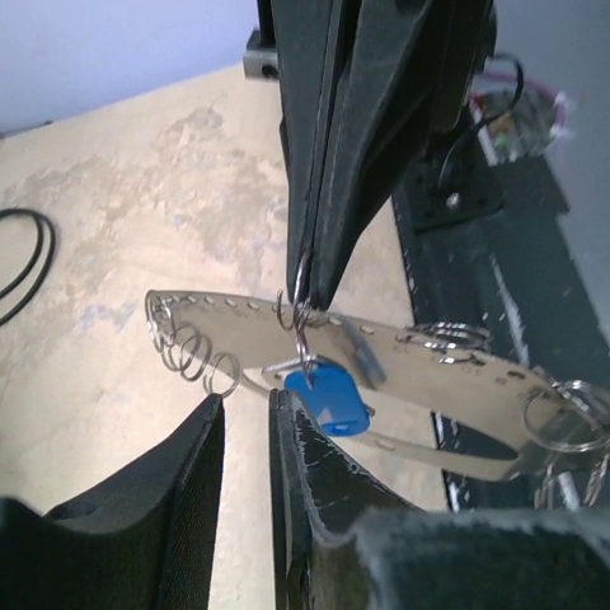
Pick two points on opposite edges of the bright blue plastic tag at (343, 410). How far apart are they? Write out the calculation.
Real span ~ 2.4 cm
Edges: (311, 373), (361, 431)
Span in pixels = sqrt((361 - 311)**2 + (431 - 373)**2) = 77 px
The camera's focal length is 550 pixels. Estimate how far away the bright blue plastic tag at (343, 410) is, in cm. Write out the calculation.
Distance = focal length * real span / span in pixels = 550 * 2.4 / 77 = 17.1 cm
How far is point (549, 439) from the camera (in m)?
0.15
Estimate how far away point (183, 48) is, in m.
0.70
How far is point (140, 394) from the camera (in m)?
0.43
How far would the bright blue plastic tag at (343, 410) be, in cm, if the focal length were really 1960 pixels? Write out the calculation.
Distance = focal length * real span / span in pixels = 1960 * 2.4 / 77 = 61.1 cm
